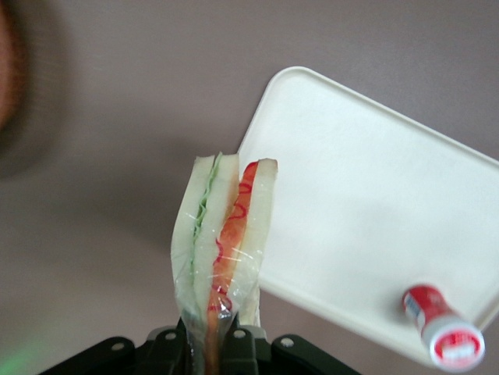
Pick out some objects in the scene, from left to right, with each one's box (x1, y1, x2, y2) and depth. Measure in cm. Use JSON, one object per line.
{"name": "white tray", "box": [239, 67, 499, 366], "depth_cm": 36.0}
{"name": "red and white bottle", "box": [402, 284, 485, 373], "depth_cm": 32.0}

